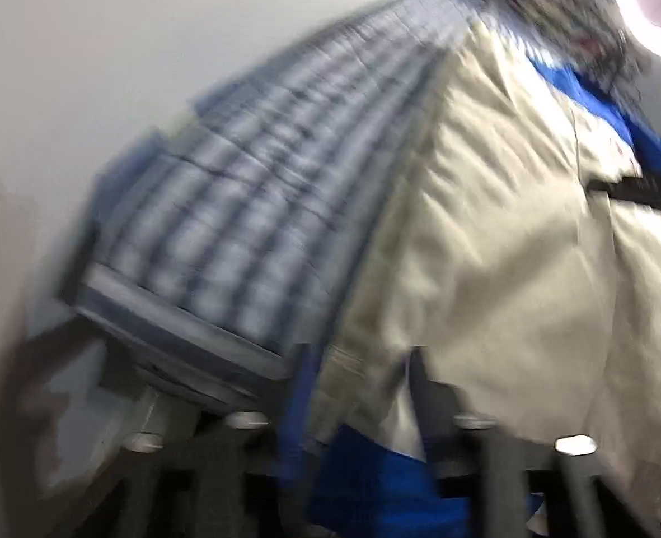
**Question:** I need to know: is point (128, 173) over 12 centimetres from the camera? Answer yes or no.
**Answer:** yes

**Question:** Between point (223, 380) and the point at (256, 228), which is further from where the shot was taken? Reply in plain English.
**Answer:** The point at (256, 228) is the more distant one.

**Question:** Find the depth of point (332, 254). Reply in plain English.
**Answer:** I'd say 17.3 centimetres.

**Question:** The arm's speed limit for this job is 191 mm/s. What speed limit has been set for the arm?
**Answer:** The arm's speed limit is 191 mm/s.

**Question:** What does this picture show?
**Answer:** A blurry close view of a large cream cloth beside a blue-grey checked fabric item, with dark gripper parts along the bottom edge.

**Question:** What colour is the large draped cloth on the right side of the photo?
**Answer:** Cream or off-white

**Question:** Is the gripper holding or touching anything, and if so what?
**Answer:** It's unclear; fabric is near the jaws

